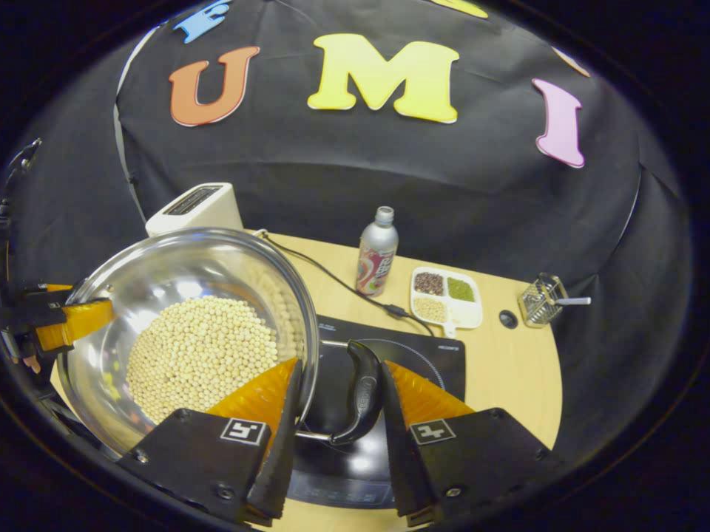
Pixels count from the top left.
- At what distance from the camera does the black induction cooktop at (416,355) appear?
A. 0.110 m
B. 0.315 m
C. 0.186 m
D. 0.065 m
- B
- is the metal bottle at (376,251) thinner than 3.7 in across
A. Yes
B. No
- A
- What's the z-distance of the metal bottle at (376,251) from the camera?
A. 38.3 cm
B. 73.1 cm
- A
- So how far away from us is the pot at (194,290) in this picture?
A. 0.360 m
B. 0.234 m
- B
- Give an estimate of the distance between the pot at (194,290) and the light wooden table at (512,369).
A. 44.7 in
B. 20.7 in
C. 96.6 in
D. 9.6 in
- B
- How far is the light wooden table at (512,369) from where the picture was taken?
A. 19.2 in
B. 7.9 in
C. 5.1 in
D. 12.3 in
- D
